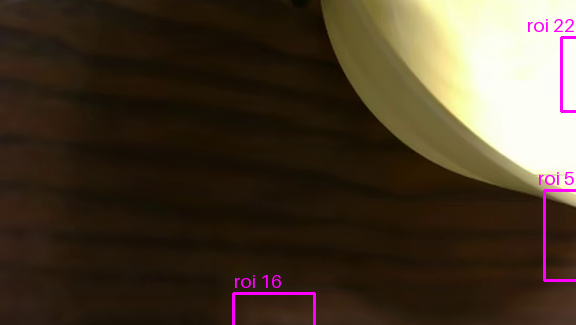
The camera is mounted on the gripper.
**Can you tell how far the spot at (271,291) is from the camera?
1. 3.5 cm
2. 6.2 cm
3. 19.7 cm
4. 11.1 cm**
4

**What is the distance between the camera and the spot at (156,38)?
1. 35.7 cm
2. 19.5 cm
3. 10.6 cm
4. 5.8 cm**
3

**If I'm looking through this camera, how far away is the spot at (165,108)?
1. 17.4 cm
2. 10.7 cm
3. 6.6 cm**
2

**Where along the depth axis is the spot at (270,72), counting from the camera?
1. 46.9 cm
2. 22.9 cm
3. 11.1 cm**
3

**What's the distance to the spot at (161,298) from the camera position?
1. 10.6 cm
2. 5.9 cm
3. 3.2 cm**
1

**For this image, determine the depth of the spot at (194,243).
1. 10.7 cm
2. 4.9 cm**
1

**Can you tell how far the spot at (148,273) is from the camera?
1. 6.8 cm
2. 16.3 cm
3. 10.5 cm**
3

